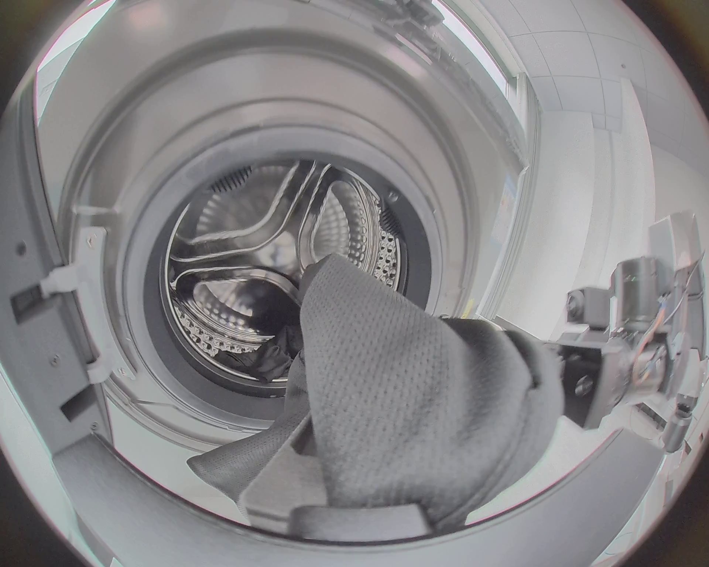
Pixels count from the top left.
Find which of the spot at (463,312) and the spot at (284,282) lies farther from the camera.
The spot at (284,282).
Tell me the distance from the viewpoint to the spot at (468,264).
9.7 inches.
Hey, which is nearer the camera, the spot at (528,239) or the spot at (239,413)?
The spot at (239,413).
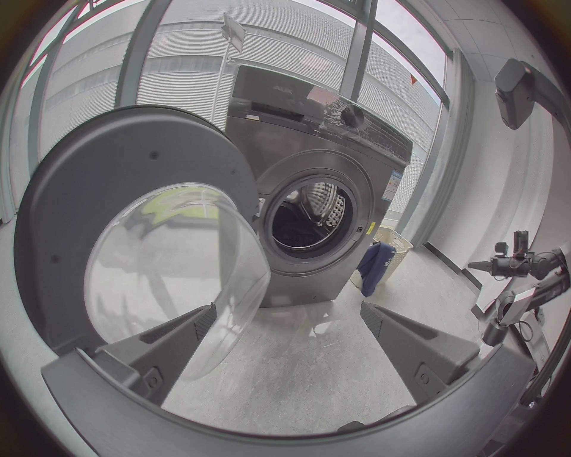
Find which of the spot at (330,365) and the spot at (326,299) lies farther from the camera.
The spot at (326,299).
Tell me the distance from the viewpoint to the spot at (252,92).
10.0 inches.
Hey, which is nearer the camera, the spot at (370,274) or the spot at (378,165)?
The spot at (378,165).
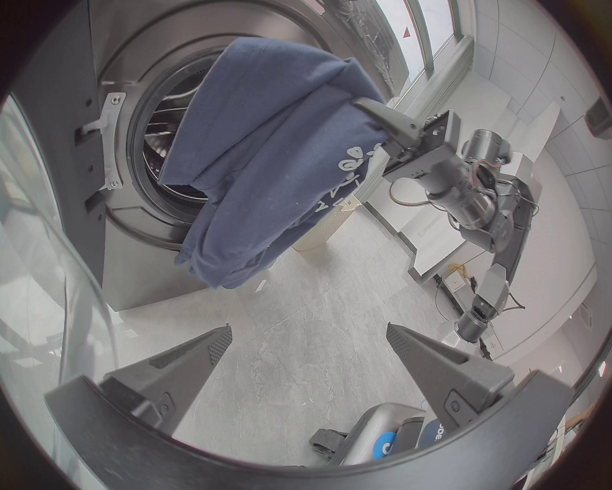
Find which of the spot at (265,349) and the spot at (324,272) lies farther from the camera.
The spot at (324,272).
Tell me the distance from the viewpoint to the spot at (328,396).
18.1 inches.
Hey, which is nearer the camera, the spot at (297,337) or the spot at (388,298)?
The spot at (297,337).
